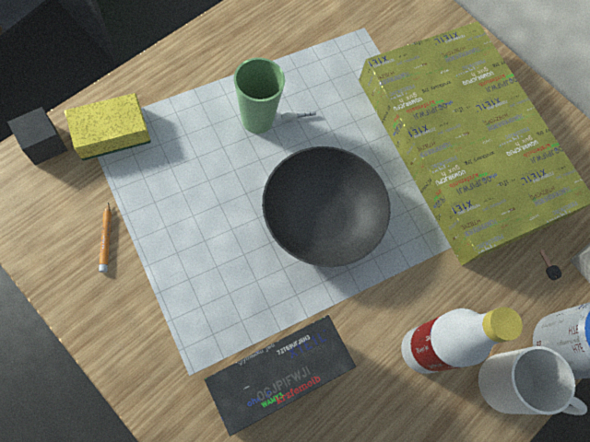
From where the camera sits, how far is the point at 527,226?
0.704m

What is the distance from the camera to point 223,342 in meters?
0.671

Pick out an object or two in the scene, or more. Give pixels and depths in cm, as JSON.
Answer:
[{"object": "bottle", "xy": [458, 339], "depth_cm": 53.3}, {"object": "key", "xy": [550, 268], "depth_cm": 74.4}, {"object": "sponge", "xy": [107, 126], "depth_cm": 71.6}, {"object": "plug", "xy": [296, 115], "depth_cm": 77.8}]

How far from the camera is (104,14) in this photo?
1707mm

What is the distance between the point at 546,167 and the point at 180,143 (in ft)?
1.696

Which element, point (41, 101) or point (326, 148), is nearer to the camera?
point (326, 148)

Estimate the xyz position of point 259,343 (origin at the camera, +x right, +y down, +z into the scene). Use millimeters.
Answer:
(-45, 157, 675)

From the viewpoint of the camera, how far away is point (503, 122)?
75.5 cm

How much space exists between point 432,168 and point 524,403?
313 mm

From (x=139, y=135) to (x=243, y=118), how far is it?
14.5 cm

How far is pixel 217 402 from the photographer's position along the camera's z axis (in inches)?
21.85

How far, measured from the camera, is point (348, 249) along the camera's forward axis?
713mm

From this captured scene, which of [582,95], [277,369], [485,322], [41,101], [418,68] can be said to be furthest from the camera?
[41,101]

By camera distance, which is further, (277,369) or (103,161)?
(103,161)

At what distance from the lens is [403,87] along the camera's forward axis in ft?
2.489

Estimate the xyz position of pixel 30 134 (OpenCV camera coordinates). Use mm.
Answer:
(-345, -113, 690)

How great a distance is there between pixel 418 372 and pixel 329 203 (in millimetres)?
255

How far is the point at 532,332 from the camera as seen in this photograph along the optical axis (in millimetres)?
714
